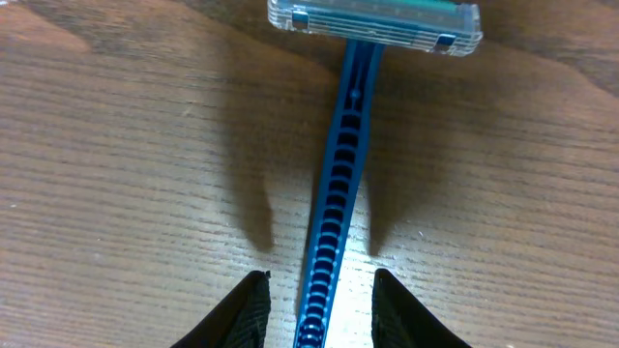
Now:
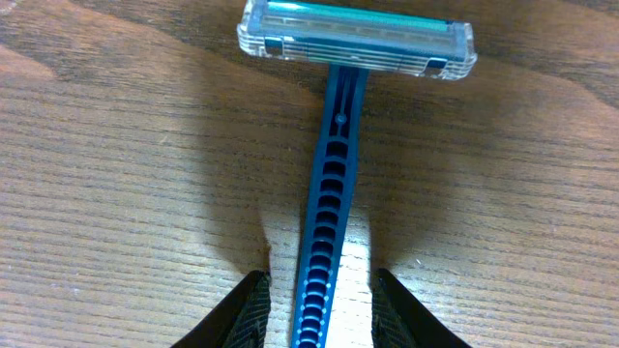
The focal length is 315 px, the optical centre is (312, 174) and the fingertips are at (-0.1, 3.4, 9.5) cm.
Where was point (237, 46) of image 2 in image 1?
[262, 23]
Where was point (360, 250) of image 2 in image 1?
[366, 221]
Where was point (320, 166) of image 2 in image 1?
[334, 140]
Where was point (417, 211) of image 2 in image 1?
[420, 185]
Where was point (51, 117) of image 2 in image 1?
[83, 87]
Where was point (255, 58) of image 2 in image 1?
[280, 33]
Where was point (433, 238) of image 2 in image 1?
[435, 211]
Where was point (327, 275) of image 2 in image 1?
[334, 254]
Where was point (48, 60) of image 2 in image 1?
[83, 33]
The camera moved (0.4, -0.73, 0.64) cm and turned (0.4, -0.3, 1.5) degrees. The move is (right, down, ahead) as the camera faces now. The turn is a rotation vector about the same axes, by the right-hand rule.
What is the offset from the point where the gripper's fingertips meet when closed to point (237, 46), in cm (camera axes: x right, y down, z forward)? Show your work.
Match in image 1: (262, 23)
Lens distortion: small
With the camera's turn undone = (262, 23) rotated by (-0.4, 0.3, -1.5) degrees = (260, 27)
Parallax in x = 260 - 237 = 23 px
Pixels from centre = 260 - 312 = -52 px
Depth = (focal length * move right - pixels from centre * move ahead) / parallax = (315 * 0.4 - (-52) * 0.64) / 23 = (126 - (-33.28)) / 23 = 159.28 / 23 = 6.9 cm
Right of the camera = (x - centre x) * depth / focal length = (237 - 312) * 6.9 / 315 = -1.6 cm
Down from the camera = (y - centre y) * depth / focal length = (46 - 174) * 6.9 / 315 = -2.8 cm
From the fingertips = (right, down, depth) - fingertips = (-1.6, -2.8, 6.9) - (-0.1, 3.4, 9.5) = (-1.5, -6.2, -2.6) cm
Between the fingers? no
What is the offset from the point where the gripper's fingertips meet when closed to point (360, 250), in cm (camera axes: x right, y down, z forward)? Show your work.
Match in image 1: (366, 221)
Lens distortion: small
With the camera's turn undone = (366, 221) rotated by (-0.4, 0.3, -1.5) degrees = (369, 222)
Parallax in y = 222 - 250 = -28 px
Pixels from centre = 222 - 174 = 48 px
Depth = (focal length * move down - pixels from centre * move ahead) / parallax = (315 * (-0.73) - 48 * 0.64) / (-28) = (-229.95 - 30.72) / (-28) = -260.67 / (-28) = 9.3 cm
Right of the camera = (x - centre x) * depth / focal length = (360 - 312) * 9.3 / 315 = 1.4 cm
Down from the camera = (y - centre y) * depth / focal length = (250 - 174) * 9.3 / 315 = 2.2 cm
From the fingertips = (right, down, depth) - fingertips = (1.4, 2.2, 9.3) - (-0.1, 3.4, 9.5) = (1.5, -1.2, -0.2) cm
Between the fingers? maybe
